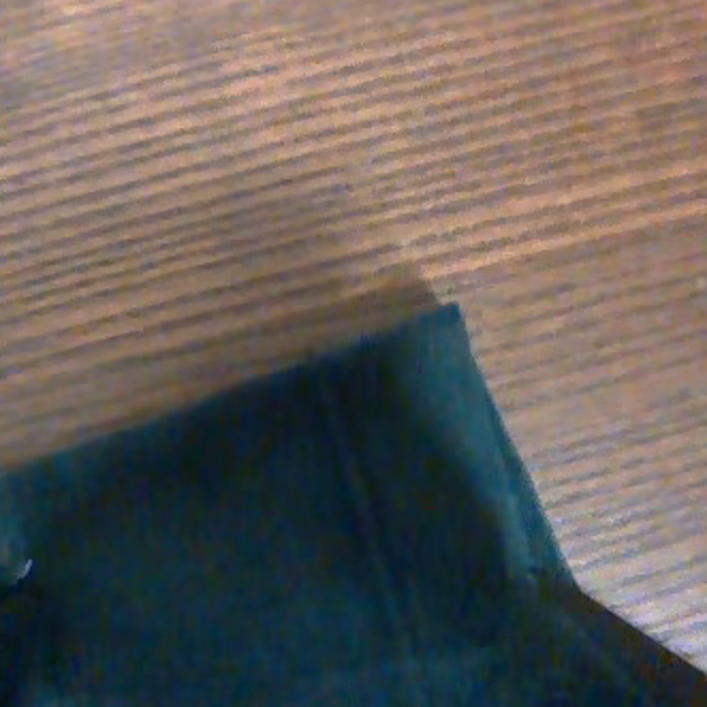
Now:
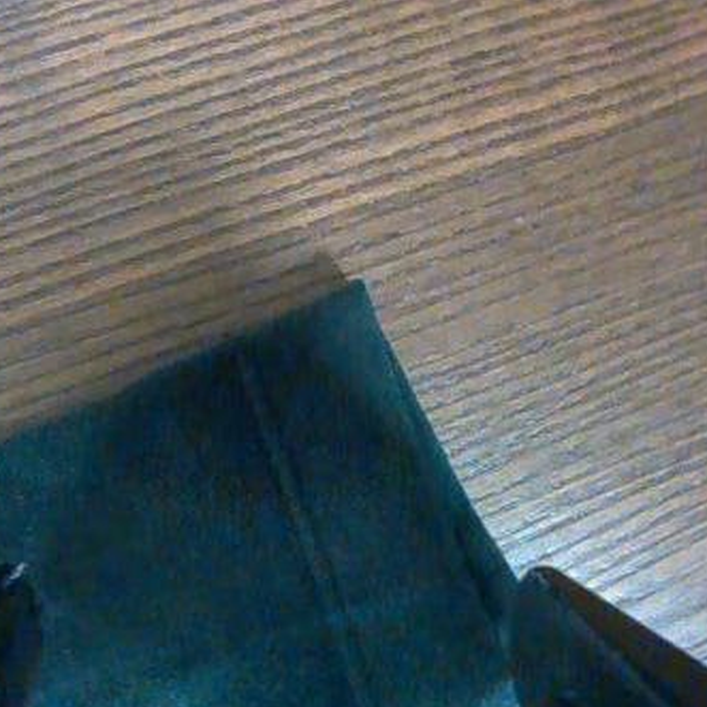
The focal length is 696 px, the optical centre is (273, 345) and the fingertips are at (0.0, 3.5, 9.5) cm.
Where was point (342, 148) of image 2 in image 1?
[518, 193]
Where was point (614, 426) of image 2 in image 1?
out of view
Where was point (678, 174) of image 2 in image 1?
out of view
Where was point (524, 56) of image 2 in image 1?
out of view
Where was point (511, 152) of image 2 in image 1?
[697, 209]
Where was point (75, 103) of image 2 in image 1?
[251, 131]
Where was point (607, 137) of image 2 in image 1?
out of view
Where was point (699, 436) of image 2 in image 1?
out of view
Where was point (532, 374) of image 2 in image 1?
out of view
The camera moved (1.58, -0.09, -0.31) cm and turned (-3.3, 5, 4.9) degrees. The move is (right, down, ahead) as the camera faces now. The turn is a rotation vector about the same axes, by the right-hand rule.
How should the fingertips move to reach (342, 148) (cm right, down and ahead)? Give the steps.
In image 1: (518, 193)
Lens distortion: small
Without the rotation = (518, 193) rotated by (3.3, -5, -4.9) degrees = (440, 137)
Disparity in x = 440 - 342 = 98 px
Pixels from centre = 440 - 273 = 167 px
Depth = (focal length * move right - pixels from centre * move ahead) / disparity = (696 * 1.58 - 167 * (-0.31)) / 98 = (1099.68 - (-51.77)) / 98 = 1151.45 / 98 = 11.7 cm
Right of the camera = (x - centre x) * depth / focal length = (342 - 273) * 11.7 / 696 = 1.2 cm
Down from the camera = (y - centre y) * depth / focal length = (148 - 345) * 11.7 / 696 = -3.3 cm
Offset = (right, down, depth) - fingertips = (1.2, -3.3, 11.7) - (0.0, 3.5, 9.5) = (1.2, -6.8, 2.2) cm
Between the fingers? no
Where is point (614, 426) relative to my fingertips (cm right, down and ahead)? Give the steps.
In image 1: out of view, so can't triangulate
Depth ≈ 11.9 cm
Right of the camera = (x - centre x) * depth / focal length = (614 - 273) * 11.9 / 696 = 5.8 cm
Down from the camera = (y - centre y) * depth / focal length = (426 - 345) * 11.9 / 696 = 1.4 cm
Offset = (right, down, depth) - fingertips = (5.8, 1.4, 11.9) - (0.0, 3.5, 9.5) = (5.8, -2.1, 2.4) cm
Between the fingers? no
